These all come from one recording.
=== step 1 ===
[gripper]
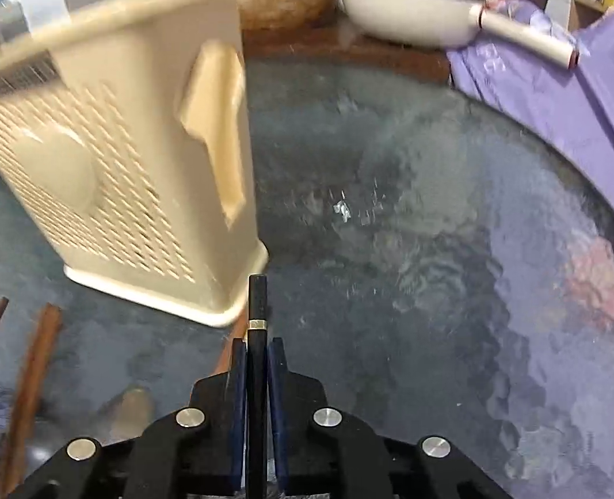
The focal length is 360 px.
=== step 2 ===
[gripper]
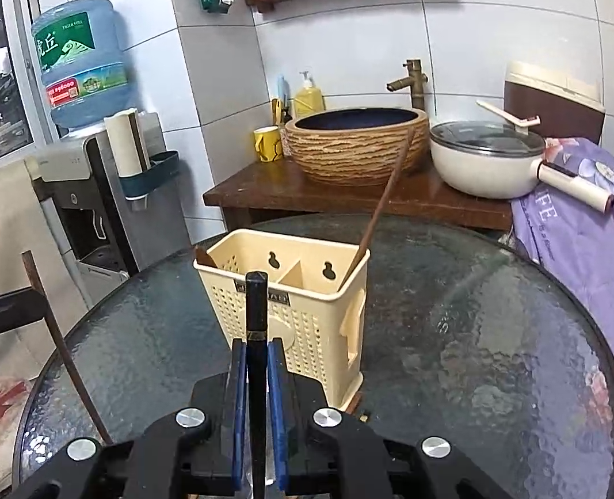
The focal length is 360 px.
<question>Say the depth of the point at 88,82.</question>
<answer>29.1 in.</answer>
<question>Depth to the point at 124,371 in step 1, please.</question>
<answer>6.4 in.</answer>
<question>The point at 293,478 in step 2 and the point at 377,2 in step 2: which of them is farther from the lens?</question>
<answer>The point at 377,2 in step 2.</answer>
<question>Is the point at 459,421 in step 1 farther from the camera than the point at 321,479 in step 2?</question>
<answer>Yes.</answer>
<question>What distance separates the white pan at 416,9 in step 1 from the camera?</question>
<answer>17.9 in.</answer>
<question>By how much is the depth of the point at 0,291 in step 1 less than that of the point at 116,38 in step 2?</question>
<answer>23.6 in.</answer>
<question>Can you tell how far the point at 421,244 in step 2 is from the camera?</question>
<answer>23.0 in.</answer>
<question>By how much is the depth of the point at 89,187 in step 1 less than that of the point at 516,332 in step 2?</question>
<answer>10.2 in.</answer>
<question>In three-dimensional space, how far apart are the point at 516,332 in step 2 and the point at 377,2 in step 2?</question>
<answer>39.3 in.</answer>
